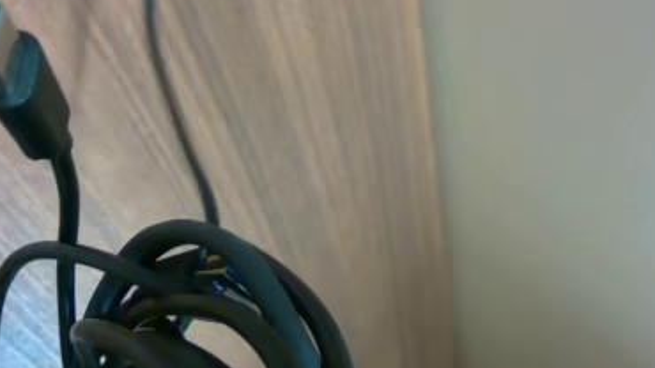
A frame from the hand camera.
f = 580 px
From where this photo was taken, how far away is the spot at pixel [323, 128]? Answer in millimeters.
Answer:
Looks like 441 mm.
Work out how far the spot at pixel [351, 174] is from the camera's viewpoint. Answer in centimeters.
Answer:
48.8 cm.
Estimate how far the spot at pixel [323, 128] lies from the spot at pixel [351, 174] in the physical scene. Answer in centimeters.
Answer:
Around 6.3 cm.
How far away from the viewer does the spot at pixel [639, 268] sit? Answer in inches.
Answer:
Estimated at 21.8 in.
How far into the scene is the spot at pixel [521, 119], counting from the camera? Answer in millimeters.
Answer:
I'd say 525 mm.
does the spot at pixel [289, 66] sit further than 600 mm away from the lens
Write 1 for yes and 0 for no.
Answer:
0
